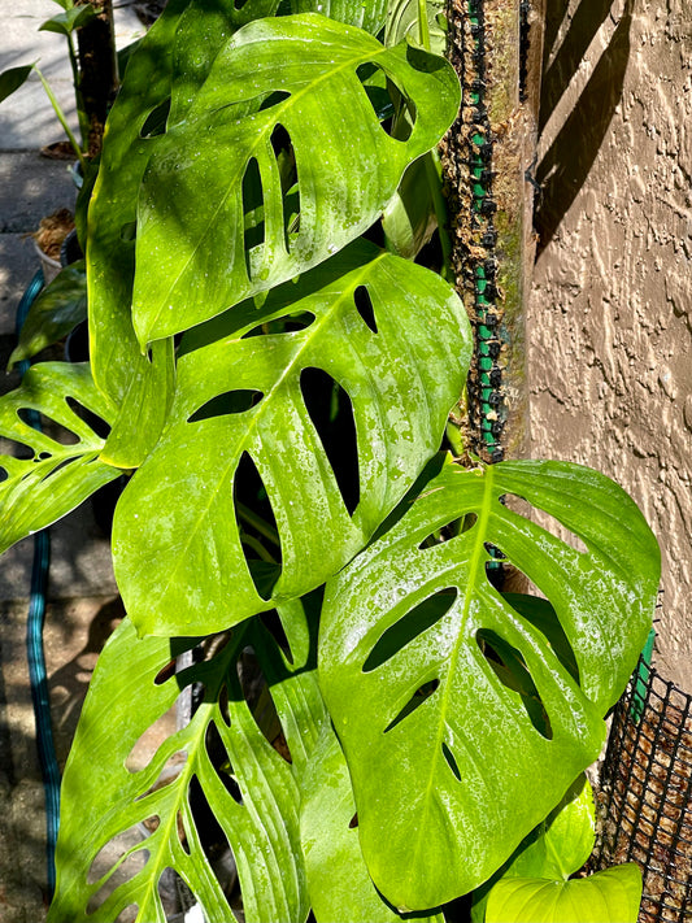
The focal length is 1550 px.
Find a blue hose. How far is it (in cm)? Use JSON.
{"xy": [38, 644], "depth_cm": 197.0}
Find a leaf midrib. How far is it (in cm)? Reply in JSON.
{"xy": [456, 653], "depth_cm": 114.4}
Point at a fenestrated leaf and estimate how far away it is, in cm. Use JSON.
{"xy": [481, 667], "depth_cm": 114.4}
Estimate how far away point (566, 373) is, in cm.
167.7
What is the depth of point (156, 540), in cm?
110.4
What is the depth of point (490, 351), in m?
1.292
